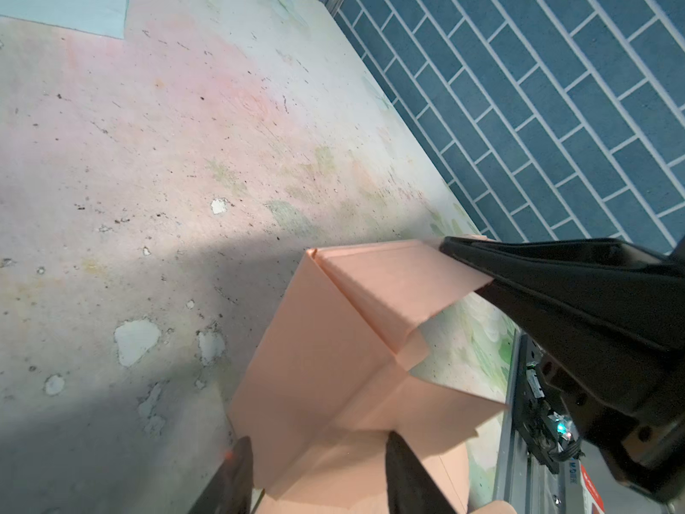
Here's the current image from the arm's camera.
What is the true 3D distance from the point at x=358, y=202 to the point at x=370, y=62?
(A) 86.9 inches (B) 42.7 inches (C) 21.0 inches
C
Now find how far the point at x=635, y=488 is from the point at x=345, y=318.
(A) 8.4 inches (B) 14.1 inches (C) 5.0 inches
C
What depth would a depth sensor at the camera report for the point at x=632, y=16?
(A) 9.7 inches (B) 20.1 inches (C) 42.0 inches
B
In this picture, how far from the camera is the point at x=345, y=318?
(A) 3.3 inches (B) 2.3 inches
A
How far from the point at x=56, y=171 is the point at x=613, y=391?
(A) 20.9 inches (B) 10.2 inches
B
Please tell me the depth of the point at x=358, y=202 as seen from the camera.
(A) 13.4 inches (B) 26.8 inches
A
